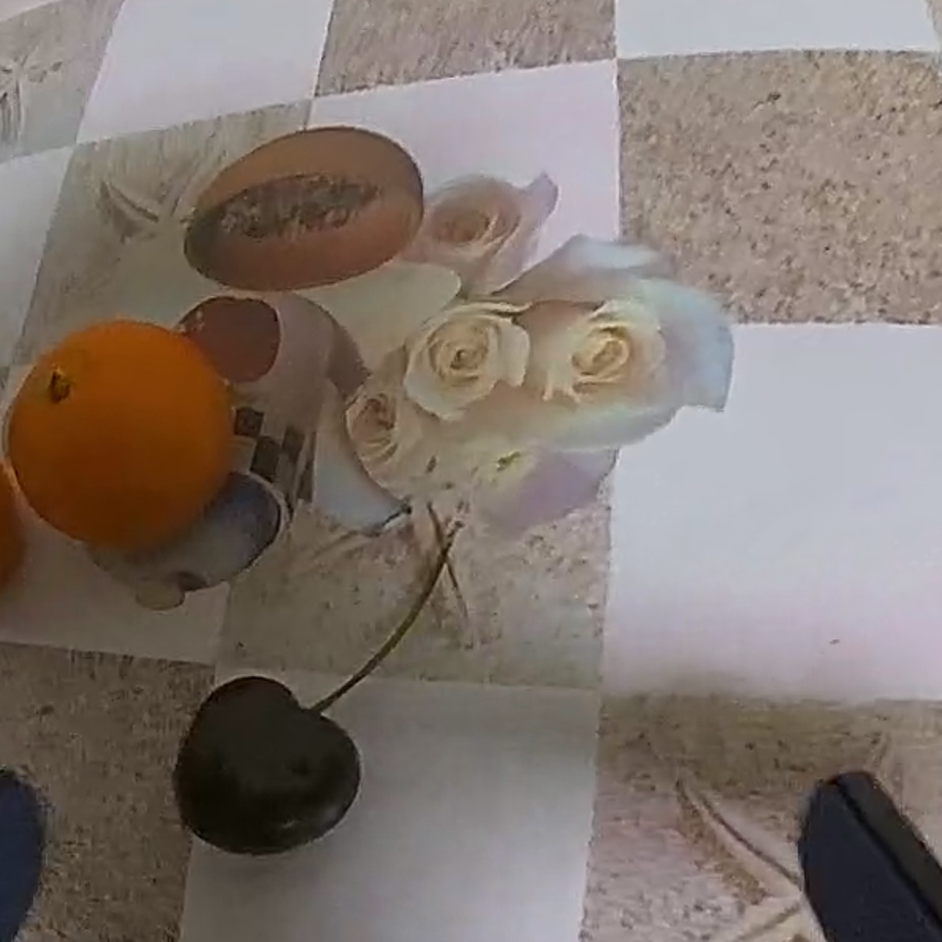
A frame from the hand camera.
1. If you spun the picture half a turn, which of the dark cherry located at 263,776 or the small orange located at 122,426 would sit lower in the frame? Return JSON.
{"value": "the small orange"}
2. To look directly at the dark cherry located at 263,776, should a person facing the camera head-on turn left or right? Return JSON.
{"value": "right"}
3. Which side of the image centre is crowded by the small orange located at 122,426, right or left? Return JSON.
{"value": "left"}
